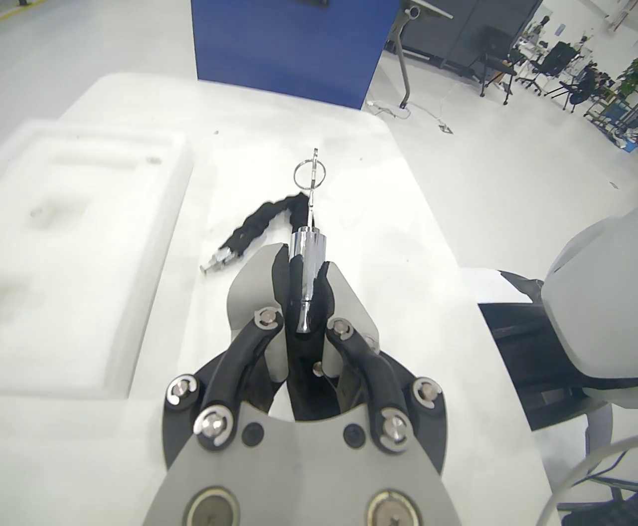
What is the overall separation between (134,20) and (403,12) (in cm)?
259.0

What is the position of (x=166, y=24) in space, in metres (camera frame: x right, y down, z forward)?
(-1.407, -2.478, 2.205)

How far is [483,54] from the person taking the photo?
3122mm

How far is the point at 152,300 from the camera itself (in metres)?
0.22

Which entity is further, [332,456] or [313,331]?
[313,331]

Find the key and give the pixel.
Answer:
(311, 202)

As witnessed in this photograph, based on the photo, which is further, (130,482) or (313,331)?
(130,482)

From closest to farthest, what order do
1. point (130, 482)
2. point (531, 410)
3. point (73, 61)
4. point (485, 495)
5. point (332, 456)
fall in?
point (332, 456)
point (130, 482)
point (485, 495)
point (531, 410)
point (73, 61)

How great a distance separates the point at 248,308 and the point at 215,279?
16.8cm

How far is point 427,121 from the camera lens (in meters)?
2.18

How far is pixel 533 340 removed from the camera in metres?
0.56

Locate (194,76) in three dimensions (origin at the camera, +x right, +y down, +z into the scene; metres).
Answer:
(-0.825, -1.419, 1.696)

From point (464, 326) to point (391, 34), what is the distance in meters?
2.54

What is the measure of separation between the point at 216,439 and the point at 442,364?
25.7cm

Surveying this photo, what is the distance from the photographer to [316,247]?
12.0 centimetres

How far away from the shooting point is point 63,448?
0.14 metres

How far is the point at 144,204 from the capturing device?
0.777ft

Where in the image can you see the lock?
(306, 258)

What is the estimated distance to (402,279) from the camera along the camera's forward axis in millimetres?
297
